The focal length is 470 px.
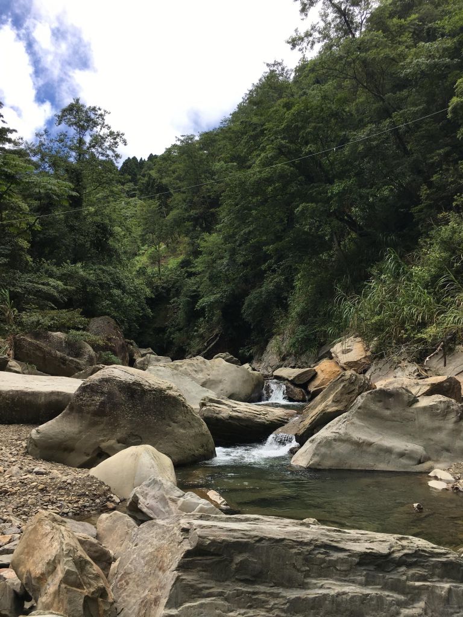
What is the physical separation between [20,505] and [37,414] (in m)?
3.20

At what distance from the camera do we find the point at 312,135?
16.7 metres

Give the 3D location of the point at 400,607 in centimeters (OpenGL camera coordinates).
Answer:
(90, -159, -249)

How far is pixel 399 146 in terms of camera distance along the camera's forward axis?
55.1 feet

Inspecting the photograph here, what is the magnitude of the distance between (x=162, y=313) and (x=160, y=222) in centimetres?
918

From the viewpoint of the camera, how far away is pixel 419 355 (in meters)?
11.0

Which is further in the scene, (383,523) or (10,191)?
(10,191)

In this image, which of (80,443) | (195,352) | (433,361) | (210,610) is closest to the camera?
(210,610)

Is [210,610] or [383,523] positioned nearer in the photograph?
[210,610]

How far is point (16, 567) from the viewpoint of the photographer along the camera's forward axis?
271cm

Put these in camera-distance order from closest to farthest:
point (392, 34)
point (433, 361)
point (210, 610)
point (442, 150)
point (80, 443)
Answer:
point (210, 610), point (80, 443), point (433, 361), point (442, 150), point (392, 34)

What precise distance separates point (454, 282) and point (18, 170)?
13273mm

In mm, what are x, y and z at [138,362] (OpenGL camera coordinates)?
(-3392, -1965, -17094)

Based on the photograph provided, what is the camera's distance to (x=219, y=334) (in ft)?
85.3

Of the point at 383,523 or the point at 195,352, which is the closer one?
the point at 383,523

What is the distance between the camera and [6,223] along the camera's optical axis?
1568 centimetres

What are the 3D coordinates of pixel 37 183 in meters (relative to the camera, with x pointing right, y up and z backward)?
(-6.99, 4.50, -16.88)

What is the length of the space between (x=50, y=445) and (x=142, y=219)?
3642 cm

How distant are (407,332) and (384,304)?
1.60 metres

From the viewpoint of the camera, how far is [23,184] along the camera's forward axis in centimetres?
1625

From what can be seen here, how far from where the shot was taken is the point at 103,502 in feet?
16.3

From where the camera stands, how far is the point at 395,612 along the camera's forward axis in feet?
8.05

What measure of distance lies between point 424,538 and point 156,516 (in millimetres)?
2473
